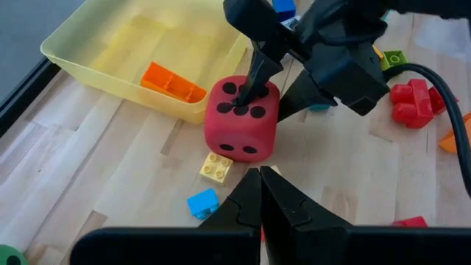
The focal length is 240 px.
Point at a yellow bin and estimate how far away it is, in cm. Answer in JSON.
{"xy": [118, 51], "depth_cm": 40.8}
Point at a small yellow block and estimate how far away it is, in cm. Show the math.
Position in the image: (214, 167)
Edge pixels: (204, 162), (228, 173)
Span in the image = √((228 − 204)² + (173 − 162)²) = 26 px
True span ≈ 3.3 cm
Depth = focal length × true span ÷ span in the image = 240 × 3.3 ÷ 26 = 30.5 cm
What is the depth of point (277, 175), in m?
0.096
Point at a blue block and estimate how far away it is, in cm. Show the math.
Position in the image: (202, 204)
Edge pixels: (189, 211), (218, 198)
Span in the image = √((218 − 189)² + (211 − 198)²) = 32 px
True span ≈ 3.4 cm
Depth = focal length × true span ÷ span in the image = 240 × 3.4 ÷ 32 = 25.5 cm
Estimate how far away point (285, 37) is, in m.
0.227
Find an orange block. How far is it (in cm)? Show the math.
Position in the image: (173, 81)
Edge pixels: (168, 96), (178, 75)
Span in the image = √((178 − 168)² + (96 − 75)²) = 23 px
True span ≈ 3.1 cm
Depth = focal length × true span ÷ span in the image = 240 × 3.1 ÷ 23 = 32.3 cm
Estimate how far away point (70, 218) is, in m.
0.290
